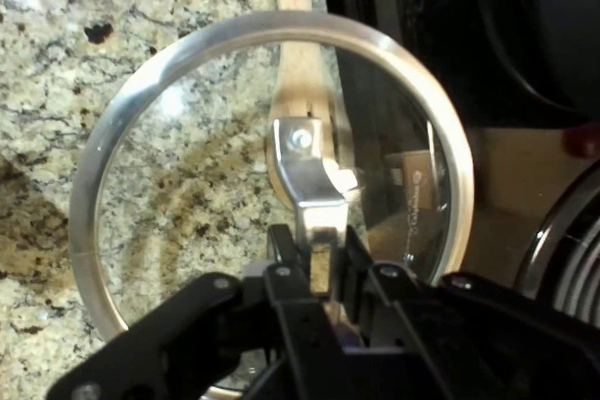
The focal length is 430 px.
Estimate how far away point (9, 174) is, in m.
0.24
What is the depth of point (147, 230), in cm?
25.7
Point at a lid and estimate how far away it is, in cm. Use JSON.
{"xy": [179, 201], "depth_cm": 25.9}
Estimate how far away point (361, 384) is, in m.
0.08
